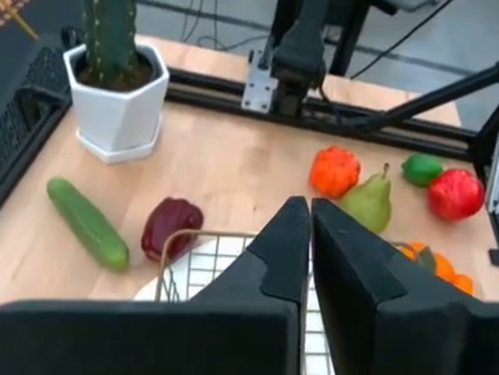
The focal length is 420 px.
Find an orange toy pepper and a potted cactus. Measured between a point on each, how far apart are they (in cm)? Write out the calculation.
Orange toy pepper: at (335, 168), depth ≈ 63.7 cm
Potted cactus: at (116, 67), depth ≈ 55.6 cm
Difference in the image plane ≈ 33.3 cm
Depth difference = 63.7 - 55.6 = 8.1 cm
Distance = √(difference in the image plane² + depth difference²) = √(33.3² + 8.1²) = 34.3 cm
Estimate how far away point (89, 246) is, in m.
0.520
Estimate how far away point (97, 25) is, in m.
0.496
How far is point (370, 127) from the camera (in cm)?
74.6
